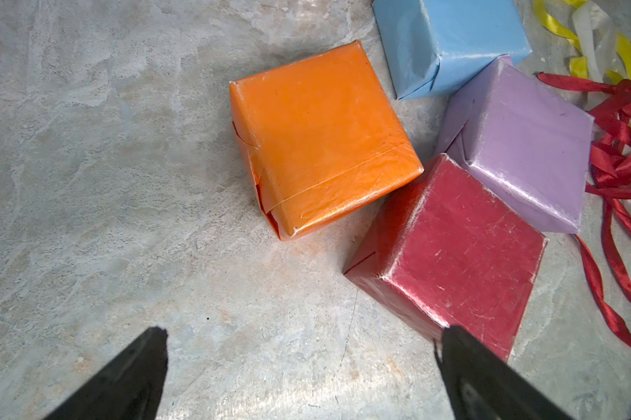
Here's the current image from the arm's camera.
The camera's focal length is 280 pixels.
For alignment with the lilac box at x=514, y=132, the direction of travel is right.
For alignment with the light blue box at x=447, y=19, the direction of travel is right.
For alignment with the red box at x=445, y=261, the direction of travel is right.
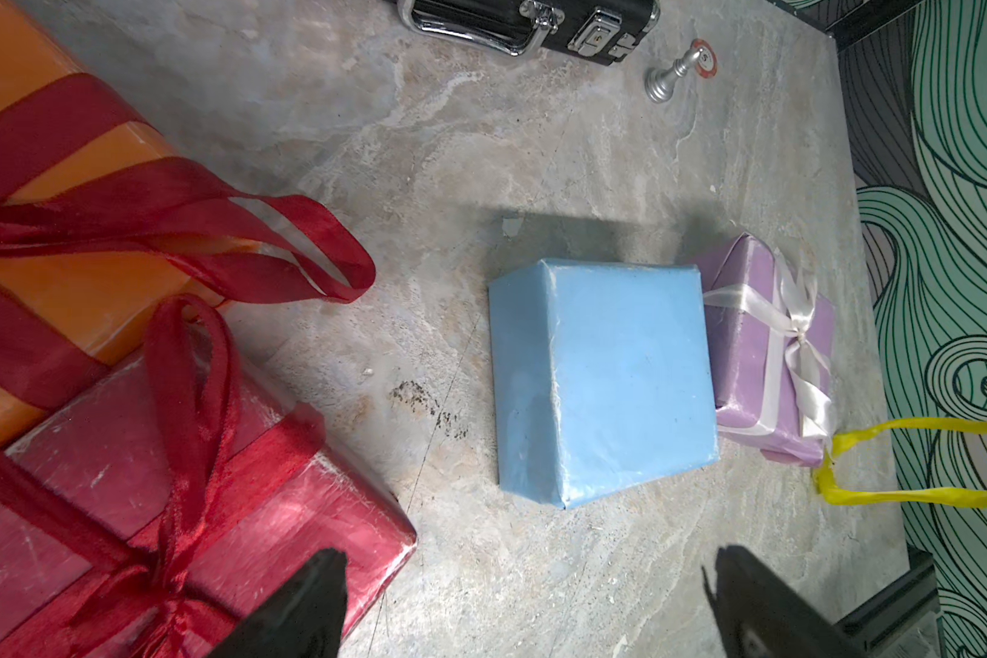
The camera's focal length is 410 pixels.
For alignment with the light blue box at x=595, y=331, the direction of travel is right.
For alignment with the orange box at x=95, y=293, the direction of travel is left.
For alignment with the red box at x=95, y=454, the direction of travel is left.
